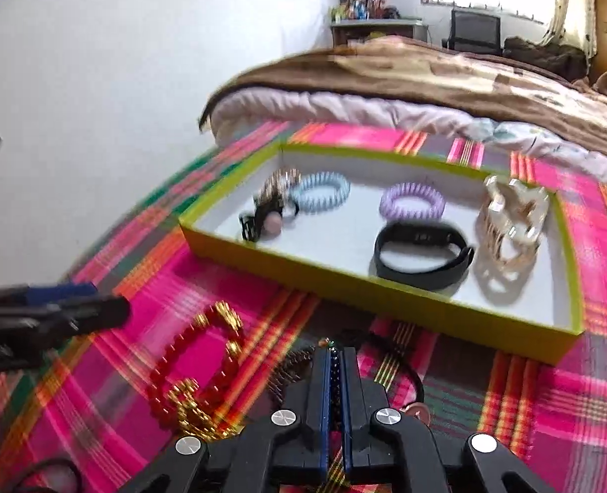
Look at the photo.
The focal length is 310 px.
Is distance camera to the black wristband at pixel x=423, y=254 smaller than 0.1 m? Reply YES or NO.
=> NO
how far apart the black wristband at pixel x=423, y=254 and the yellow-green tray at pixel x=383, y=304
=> Around 62 mm, point to point.
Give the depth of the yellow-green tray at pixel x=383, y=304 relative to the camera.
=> Maybe 162 mm.
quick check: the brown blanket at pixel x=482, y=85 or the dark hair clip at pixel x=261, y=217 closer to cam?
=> The dark hair clip is nearer.
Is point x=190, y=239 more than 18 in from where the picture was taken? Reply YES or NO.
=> NO
